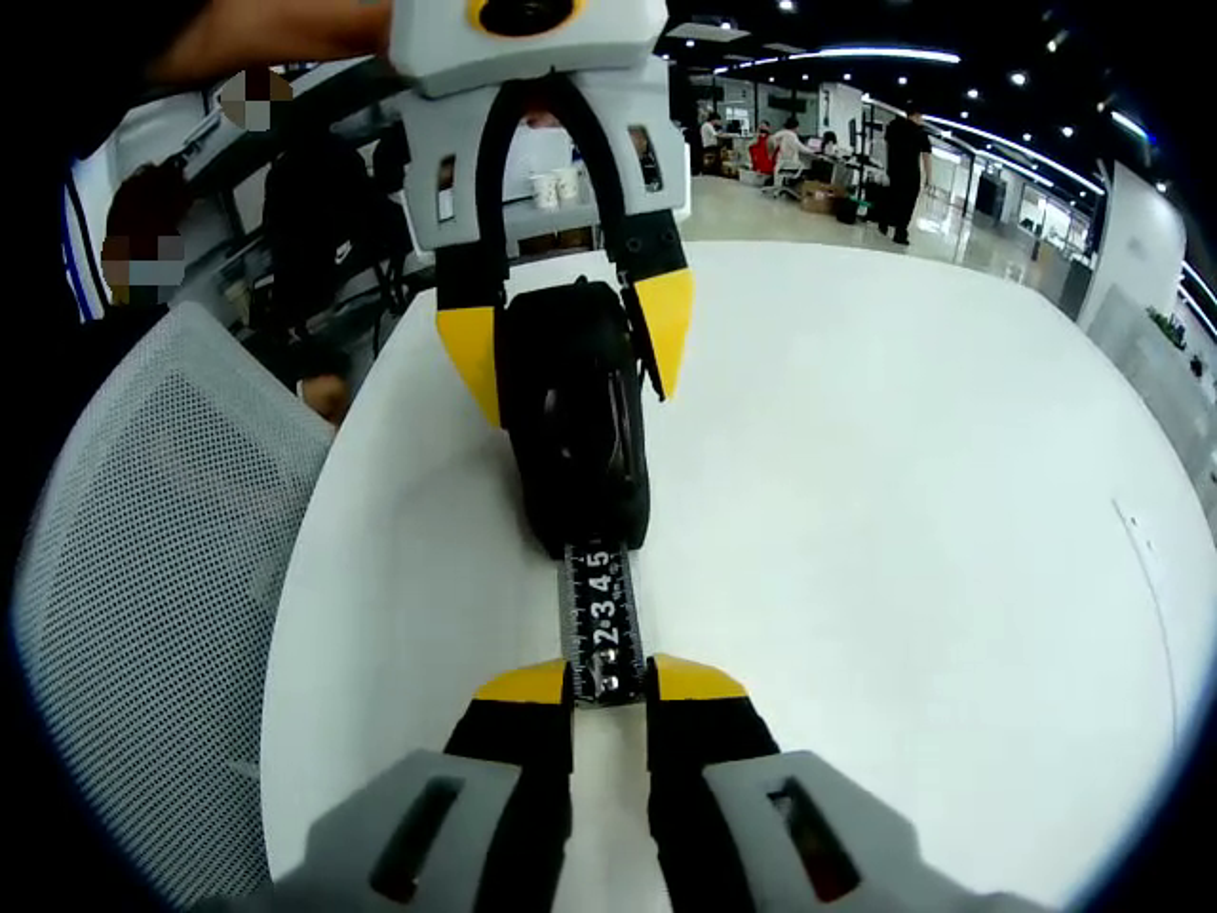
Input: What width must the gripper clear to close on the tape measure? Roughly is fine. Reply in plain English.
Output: roughly 23 millimeters
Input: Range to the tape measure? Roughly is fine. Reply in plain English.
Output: 117 millimeters, roughly.
